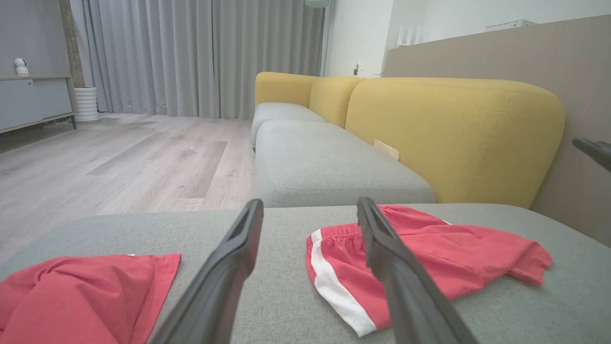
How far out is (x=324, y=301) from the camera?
0.264 meters

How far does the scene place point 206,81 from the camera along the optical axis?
3.414 metres

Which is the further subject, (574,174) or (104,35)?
(104,35)

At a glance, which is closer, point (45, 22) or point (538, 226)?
point (538, 226)

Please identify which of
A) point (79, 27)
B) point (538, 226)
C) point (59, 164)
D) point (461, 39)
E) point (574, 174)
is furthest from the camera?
point (79, 27)

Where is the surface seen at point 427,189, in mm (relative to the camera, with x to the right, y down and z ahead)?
(397, 57, 784)

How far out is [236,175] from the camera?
1.576 meters

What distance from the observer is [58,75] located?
6.721 feet

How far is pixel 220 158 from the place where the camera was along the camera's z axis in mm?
1880

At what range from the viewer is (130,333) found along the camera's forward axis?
7.75 inches

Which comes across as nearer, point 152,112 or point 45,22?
point 45,22

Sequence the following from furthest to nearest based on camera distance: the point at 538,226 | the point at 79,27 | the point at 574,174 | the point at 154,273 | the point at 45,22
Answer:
the point at 79,27 → the point at 45,22 → the point at 574,174 → the point at 538,226 → the point at 154,273

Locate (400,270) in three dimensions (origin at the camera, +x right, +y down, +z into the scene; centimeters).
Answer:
(2.8, 2.9, 6.9)

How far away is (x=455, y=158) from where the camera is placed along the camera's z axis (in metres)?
0.765

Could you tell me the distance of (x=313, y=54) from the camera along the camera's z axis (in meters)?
3.591

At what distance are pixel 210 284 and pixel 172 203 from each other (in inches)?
50.45

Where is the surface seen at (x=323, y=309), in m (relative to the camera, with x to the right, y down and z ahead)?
(0.020, 0.150, 0.255)

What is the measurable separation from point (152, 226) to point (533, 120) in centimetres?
95.7

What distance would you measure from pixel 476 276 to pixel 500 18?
1.532 meters

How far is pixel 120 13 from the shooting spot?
2.974 meters

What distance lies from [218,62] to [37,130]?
2083 mm

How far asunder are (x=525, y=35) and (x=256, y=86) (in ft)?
8.011

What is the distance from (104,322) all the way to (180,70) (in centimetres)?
376.7
